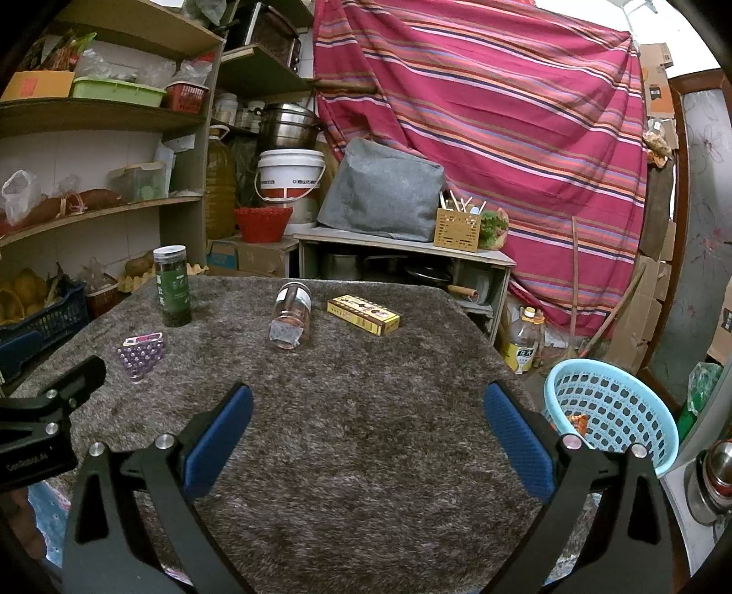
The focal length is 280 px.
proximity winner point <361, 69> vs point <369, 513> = point <369, 513>
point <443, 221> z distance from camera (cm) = 90.4
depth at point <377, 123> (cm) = 109.2
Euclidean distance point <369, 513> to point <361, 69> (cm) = 152.5
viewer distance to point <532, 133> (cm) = 99.1
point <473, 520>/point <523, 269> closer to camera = point <473, 520>
